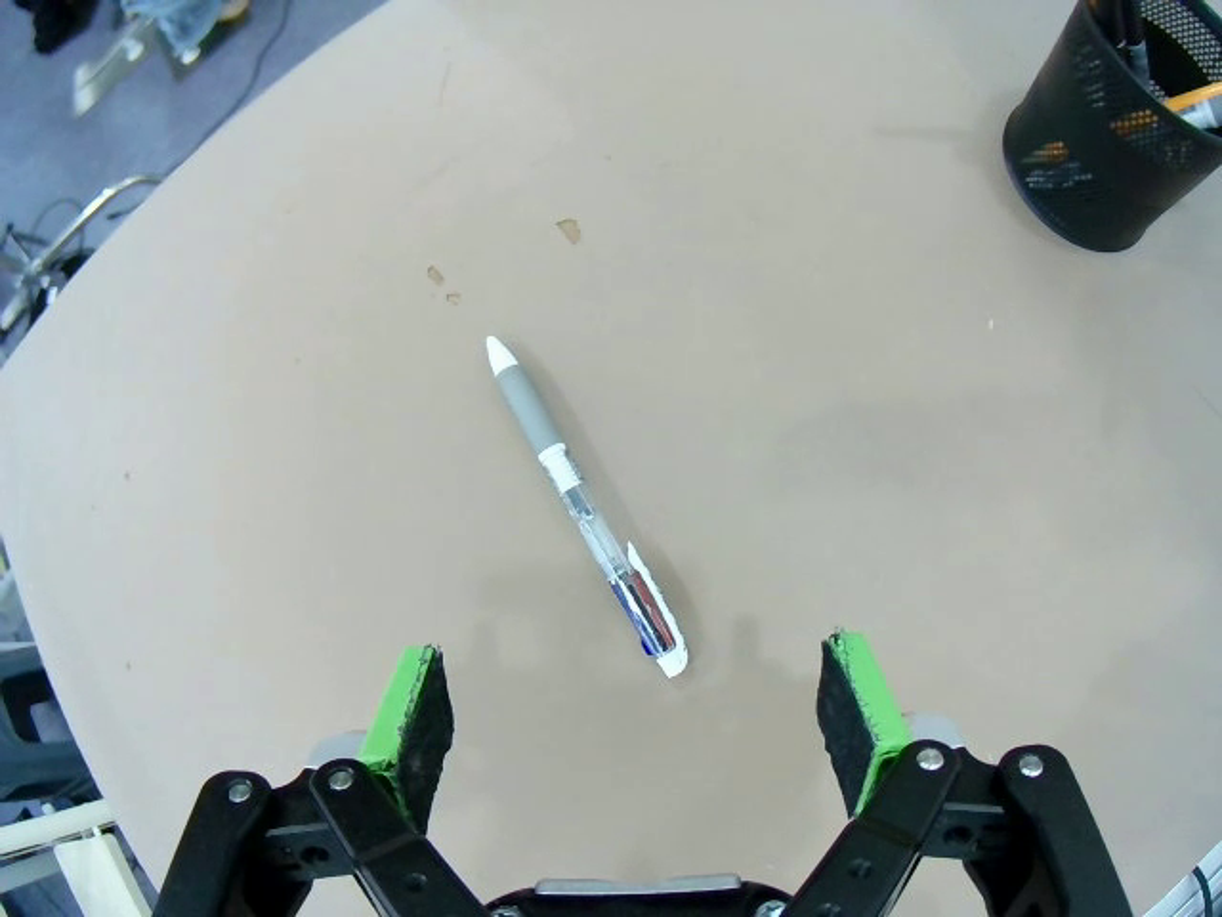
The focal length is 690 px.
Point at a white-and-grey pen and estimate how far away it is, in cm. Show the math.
Location: (625, 572)
Opposite edges: (494, 336), (681, 672)
Apparent size = sqrt((681 - 494)**2 + (672 - 336)**2) = 385 px
Real size ~ 13.9 cm
Distance from the camera = focal length * real size / apparent size = 690 * 13.9 / 385 = 24.9 cm
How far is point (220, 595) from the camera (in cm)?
26.8
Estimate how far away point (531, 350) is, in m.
0.259
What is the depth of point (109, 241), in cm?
30.4
